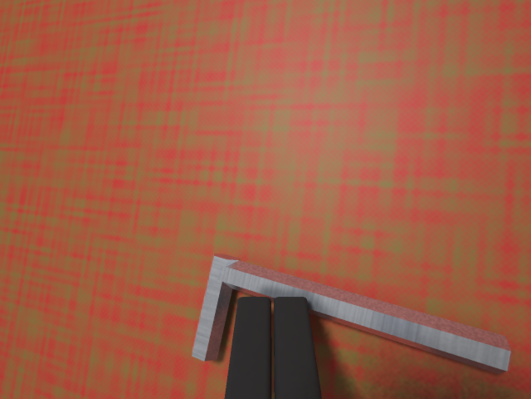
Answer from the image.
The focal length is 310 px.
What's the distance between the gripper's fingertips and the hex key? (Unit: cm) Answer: 2.0 centimetres
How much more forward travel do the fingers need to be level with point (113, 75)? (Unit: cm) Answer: 7.2 centimetres
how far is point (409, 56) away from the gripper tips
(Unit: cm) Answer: 8.8 centimetres
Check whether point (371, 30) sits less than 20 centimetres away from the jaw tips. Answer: Yes
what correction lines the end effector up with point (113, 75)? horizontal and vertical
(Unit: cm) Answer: Left: 6.7 centimetres, then up: 6.2 centimetres
